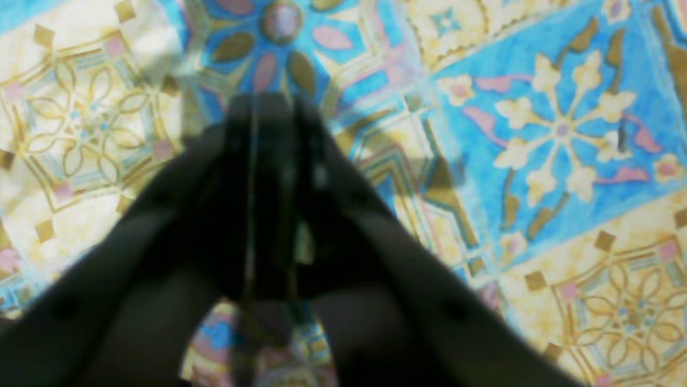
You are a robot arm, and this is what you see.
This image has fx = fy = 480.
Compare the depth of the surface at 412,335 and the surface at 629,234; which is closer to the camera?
surface at 412,335

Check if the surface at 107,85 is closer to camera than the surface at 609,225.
Yes.

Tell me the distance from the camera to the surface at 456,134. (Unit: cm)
20.7

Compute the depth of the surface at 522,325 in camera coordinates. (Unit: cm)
22.7

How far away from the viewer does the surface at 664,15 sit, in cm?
21.2

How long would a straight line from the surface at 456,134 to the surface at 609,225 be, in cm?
7.8

